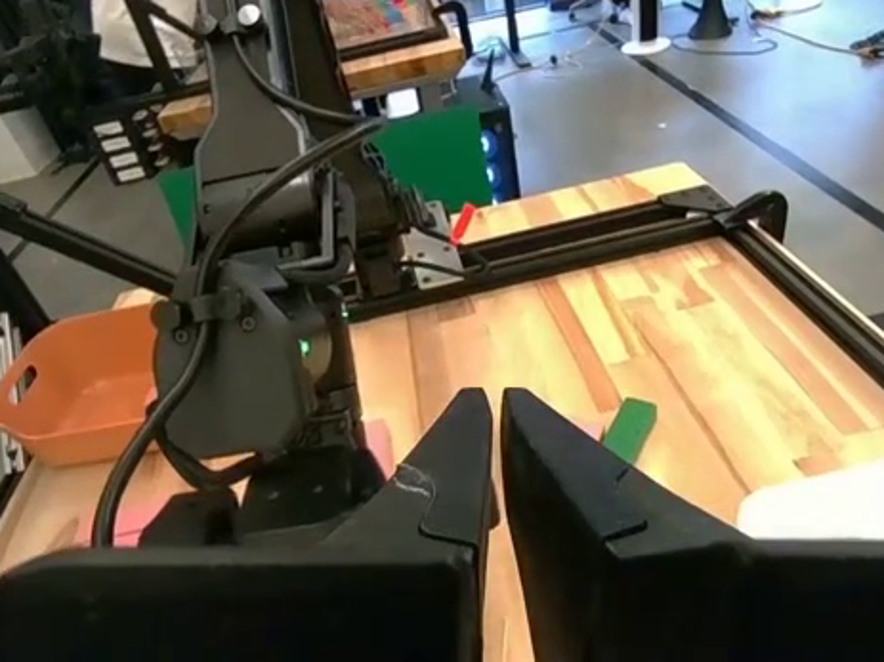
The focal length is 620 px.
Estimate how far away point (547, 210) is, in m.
0.772
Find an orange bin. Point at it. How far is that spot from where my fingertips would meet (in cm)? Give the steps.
Where the fingertips would meet: at (505, 420), depth ≈ 10.9 cm
Orange bin: at (81, 369), depth ≈ 63.1 cm
Ahead = object depth - fingertip depth = 63.1 - 10.9 = 52.2 cm
Right of the fingertips ≈ -38.2 cm
Down from the fingertips ≈ 3.7 cm
Total distance = √(ahead² + right² + down²) = √(52.2² + (-38.2)² + 3.7²) = 64.8 cm
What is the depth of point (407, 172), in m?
1.641
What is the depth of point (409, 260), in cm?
66.4
